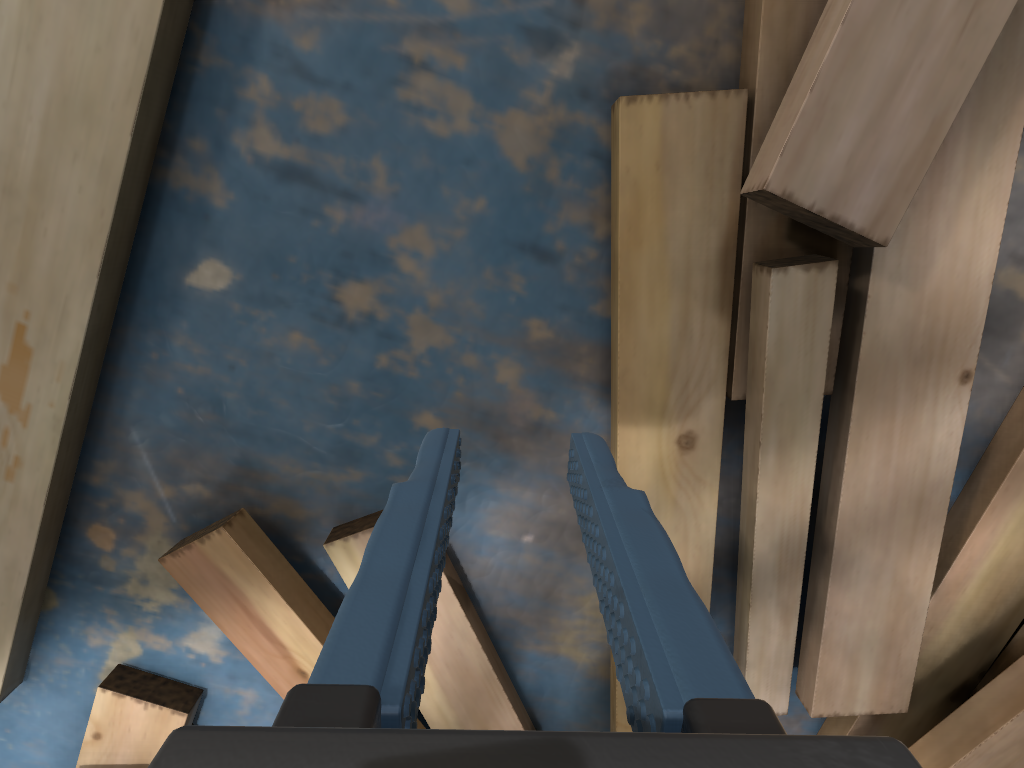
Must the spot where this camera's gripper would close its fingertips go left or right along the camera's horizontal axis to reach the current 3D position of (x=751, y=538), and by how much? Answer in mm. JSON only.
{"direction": "right", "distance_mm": 116}

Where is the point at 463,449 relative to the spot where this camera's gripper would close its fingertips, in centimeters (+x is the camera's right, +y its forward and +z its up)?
(-2.5, 8.7, -1.0)

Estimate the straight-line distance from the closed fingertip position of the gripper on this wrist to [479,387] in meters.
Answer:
0.082

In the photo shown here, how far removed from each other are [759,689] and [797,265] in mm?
236

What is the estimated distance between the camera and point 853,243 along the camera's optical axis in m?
0.192

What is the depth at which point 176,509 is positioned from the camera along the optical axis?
261mm

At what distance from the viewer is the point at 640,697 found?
80 mm

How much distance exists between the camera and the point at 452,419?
24.8cm

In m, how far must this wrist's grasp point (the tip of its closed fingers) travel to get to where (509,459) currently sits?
0.090

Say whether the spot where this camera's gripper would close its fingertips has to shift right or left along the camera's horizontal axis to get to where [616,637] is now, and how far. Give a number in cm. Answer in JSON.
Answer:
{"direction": "right", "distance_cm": 1.9}

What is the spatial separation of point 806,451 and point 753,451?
2.2 centimetres

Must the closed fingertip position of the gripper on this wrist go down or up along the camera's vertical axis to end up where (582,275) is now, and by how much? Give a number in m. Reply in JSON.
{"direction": "up", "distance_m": 0.073}

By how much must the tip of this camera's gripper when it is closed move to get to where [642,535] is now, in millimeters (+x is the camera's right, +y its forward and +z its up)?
(27, -58, -10)

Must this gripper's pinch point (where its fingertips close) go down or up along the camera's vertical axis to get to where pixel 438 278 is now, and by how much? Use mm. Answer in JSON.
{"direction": "up", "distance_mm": 71}

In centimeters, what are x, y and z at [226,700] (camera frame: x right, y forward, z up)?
(-17.1, 30.0, -19.0)

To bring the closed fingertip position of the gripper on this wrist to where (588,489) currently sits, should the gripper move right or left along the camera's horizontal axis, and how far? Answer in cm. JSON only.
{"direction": "right", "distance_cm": 1.9}

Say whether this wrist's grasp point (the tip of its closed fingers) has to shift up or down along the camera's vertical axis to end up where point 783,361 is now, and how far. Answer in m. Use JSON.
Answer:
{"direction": "up", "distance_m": 0.032}

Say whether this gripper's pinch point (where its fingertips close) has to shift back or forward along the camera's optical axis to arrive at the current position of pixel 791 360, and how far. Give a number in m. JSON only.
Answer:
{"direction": "forward", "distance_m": 0.040}

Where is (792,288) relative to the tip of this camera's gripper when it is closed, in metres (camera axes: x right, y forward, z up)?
(0.109, 0.029, 0.060)

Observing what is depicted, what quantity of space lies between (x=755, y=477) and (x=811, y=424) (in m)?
0.034
